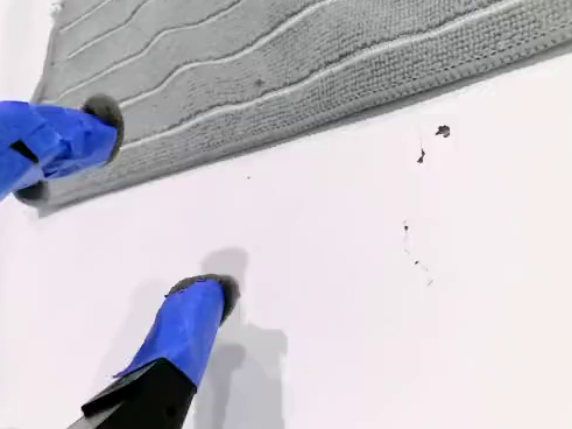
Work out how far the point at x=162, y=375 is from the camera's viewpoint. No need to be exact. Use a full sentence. The camera sees the point at x=162, y=375 at a depth of 4 inches.
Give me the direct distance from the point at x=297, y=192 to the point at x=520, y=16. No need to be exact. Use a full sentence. As the crow flies, the point at x=297, y=192 to the point at x=520, y=16 is 3 inches.
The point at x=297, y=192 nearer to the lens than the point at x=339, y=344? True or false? false
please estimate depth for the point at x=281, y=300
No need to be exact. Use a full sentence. Seen from the camera, the point at x=281, y=300 lies at a depth of 6 inches.
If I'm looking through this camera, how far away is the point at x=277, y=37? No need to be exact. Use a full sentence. In camera coordinates, the point at x=277, y=37 has a depth of 7 inches.
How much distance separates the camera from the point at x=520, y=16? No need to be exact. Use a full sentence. The camera is separated from the point at x=520, y=16 by 5 inches.
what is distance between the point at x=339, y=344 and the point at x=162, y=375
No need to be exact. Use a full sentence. Taking depth into account, the point at x=339, y=344 and the point at x=162, y=375 are 2 inches apart.
